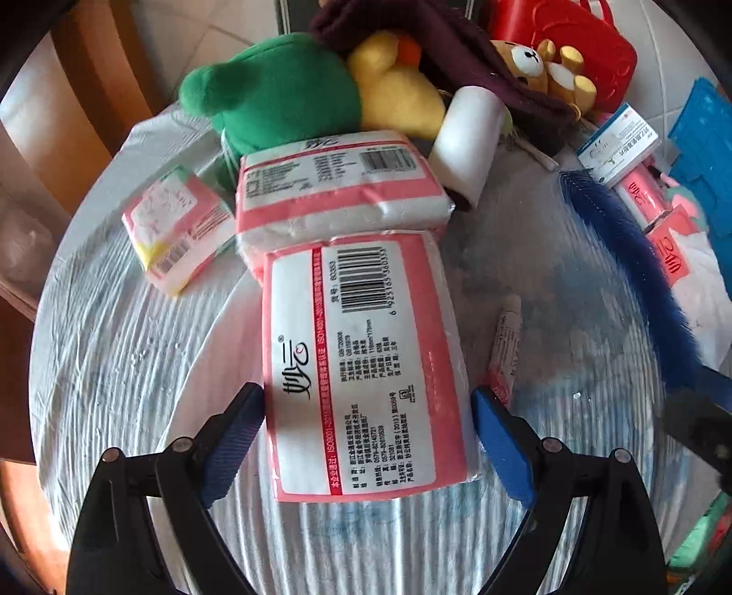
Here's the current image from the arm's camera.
> I want to know how far point [512, 304] is from the camera. [centimetres]
Approx. 16.2cm.
> Compute the depth of the pink-and-white tissue pack at [366, 366] in camera coordinates. [centimetres]
Approx. 10.5cm.
> Find the small tissue pack and give the pixel.
[179, 228]
